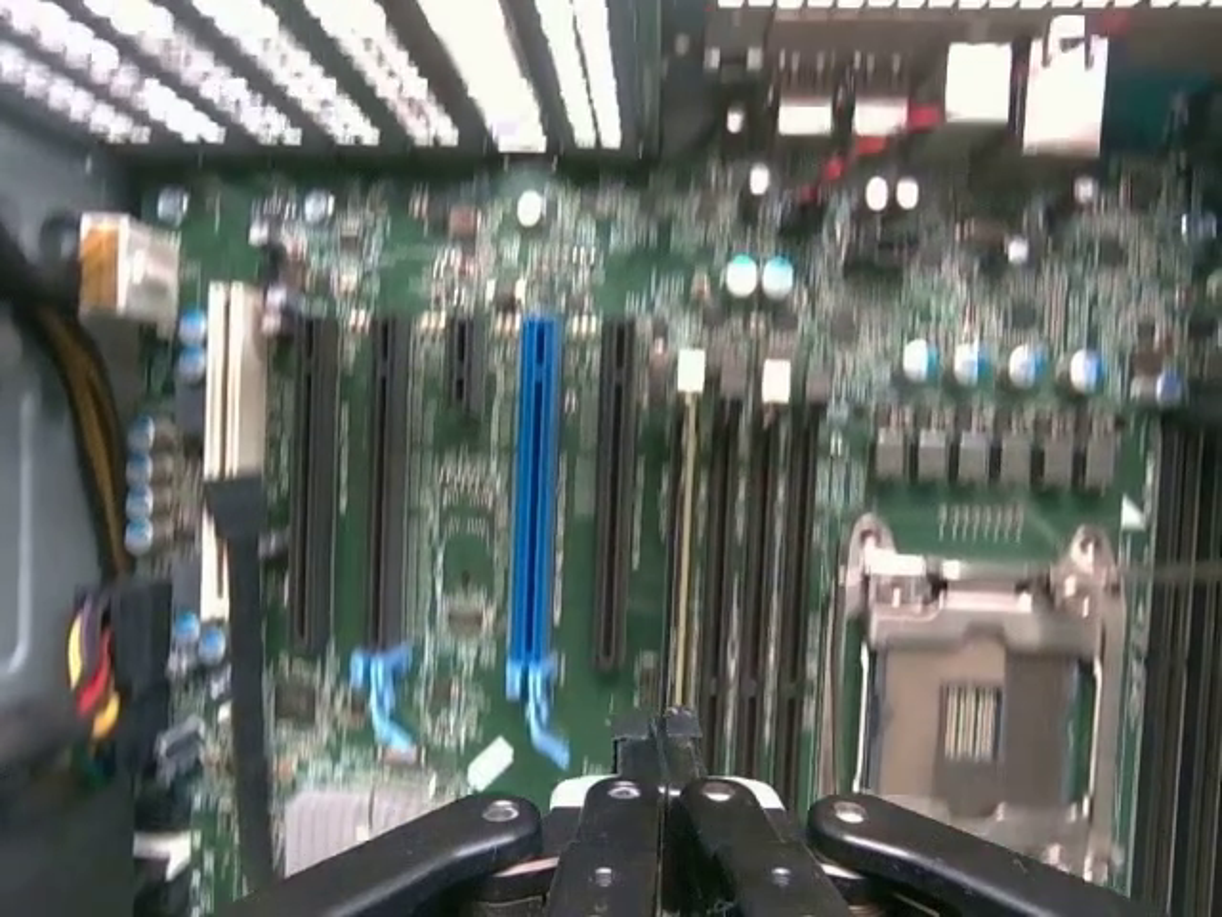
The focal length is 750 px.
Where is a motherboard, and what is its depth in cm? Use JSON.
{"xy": [774, 449], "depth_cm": 19.4}
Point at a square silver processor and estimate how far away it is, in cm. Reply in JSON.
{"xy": [990, 660], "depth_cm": 19.2}
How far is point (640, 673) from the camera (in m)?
0.201
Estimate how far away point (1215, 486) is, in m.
0.187
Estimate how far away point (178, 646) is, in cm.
20.4
